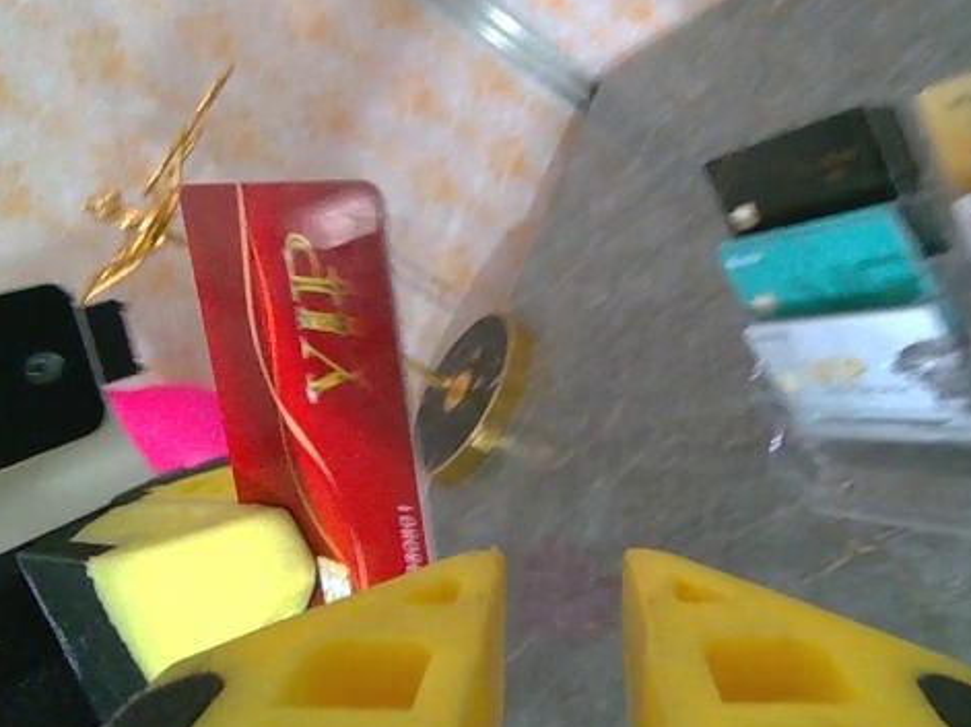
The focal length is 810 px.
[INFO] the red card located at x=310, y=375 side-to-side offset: 0.044 m to the left
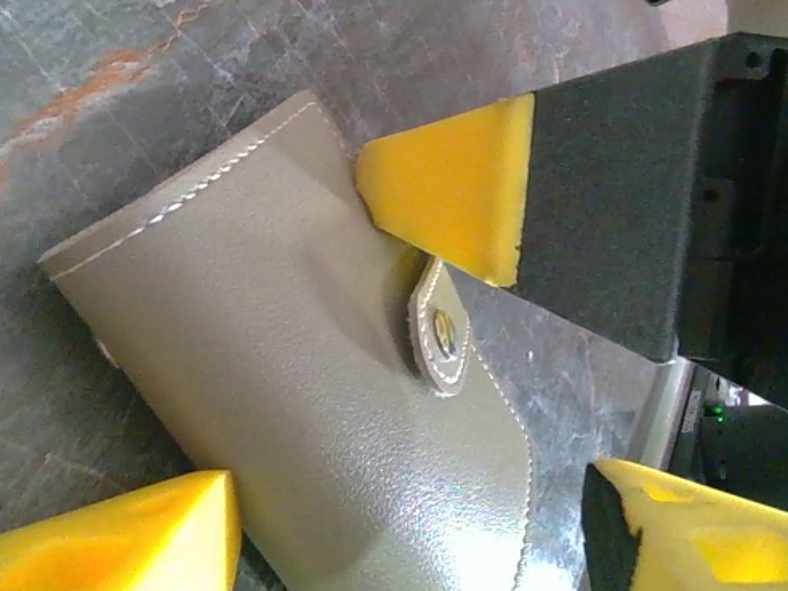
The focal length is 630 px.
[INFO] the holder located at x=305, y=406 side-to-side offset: 0.018 m to the left
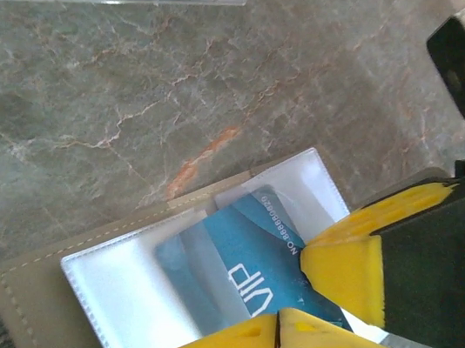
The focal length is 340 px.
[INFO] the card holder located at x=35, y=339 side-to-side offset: 0.068 m to the left
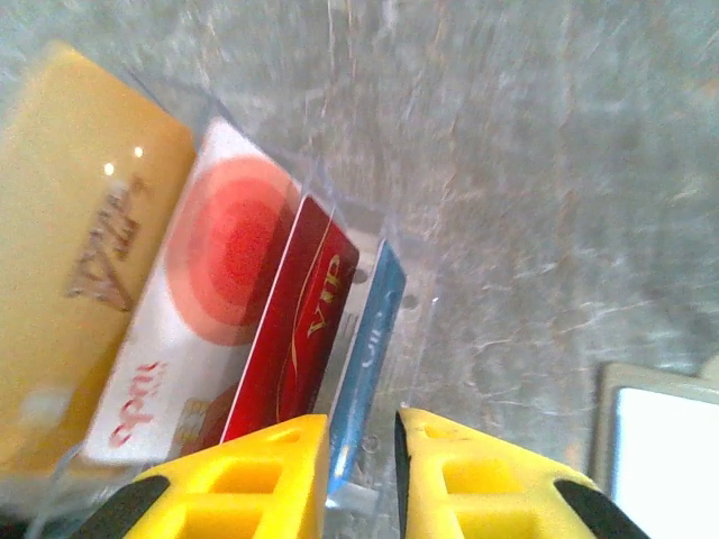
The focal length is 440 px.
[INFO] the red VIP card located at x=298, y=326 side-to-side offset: 0.019 m to the left
